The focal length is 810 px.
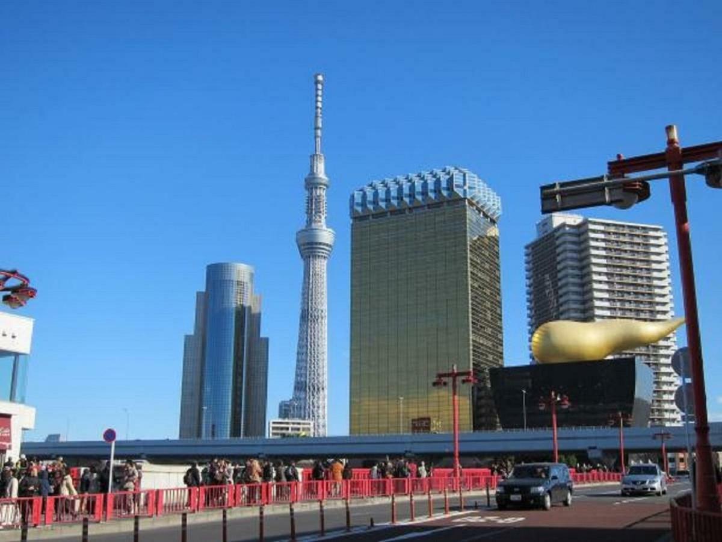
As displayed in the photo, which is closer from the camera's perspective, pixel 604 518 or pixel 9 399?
pixel 604 518

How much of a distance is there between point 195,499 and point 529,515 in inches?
426

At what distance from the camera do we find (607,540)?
18.0m

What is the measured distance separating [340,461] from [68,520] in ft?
59.7

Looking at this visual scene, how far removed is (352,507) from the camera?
107ft

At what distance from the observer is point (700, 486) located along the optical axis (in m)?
14.7

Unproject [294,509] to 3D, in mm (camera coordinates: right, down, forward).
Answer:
(-2552, 9135, 30969)

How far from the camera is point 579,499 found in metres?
37.3

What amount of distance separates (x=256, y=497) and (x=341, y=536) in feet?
36.7

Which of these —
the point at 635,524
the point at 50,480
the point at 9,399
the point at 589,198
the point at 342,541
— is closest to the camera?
the point at 589,198

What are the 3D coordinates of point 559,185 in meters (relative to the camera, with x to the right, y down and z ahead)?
(3.46, -1.50, 14.09)

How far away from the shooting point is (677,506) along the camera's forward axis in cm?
1512

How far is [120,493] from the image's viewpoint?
930 inches

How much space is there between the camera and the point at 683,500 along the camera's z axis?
18.3 meters

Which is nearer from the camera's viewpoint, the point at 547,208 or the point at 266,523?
the point at 547,208

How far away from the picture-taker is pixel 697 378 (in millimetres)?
15453

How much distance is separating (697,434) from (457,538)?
235 inches

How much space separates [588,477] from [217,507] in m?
46.2

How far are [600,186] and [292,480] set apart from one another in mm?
24696

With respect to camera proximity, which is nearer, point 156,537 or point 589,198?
point 589,198

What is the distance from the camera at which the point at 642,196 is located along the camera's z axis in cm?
1534

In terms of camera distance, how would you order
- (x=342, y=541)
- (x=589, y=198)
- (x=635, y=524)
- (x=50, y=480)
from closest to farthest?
(x=589, y=198), (x=342, y=541), (x=635, y=524), (x=50, y=480)

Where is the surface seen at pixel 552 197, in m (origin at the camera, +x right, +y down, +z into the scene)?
(3.32, -1.28, 14.00)
